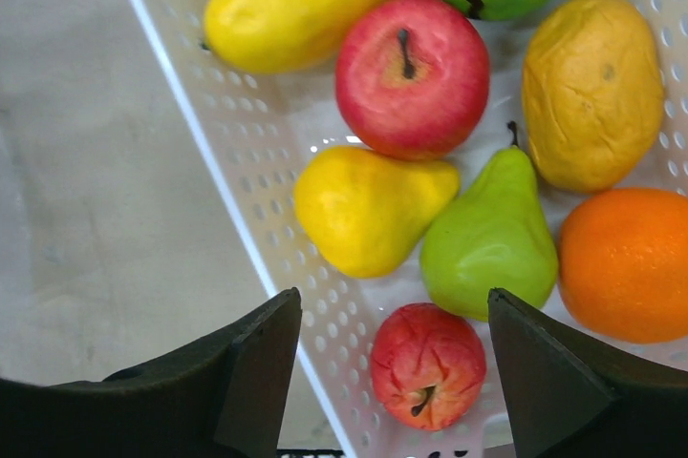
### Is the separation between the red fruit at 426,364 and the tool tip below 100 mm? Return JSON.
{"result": true}

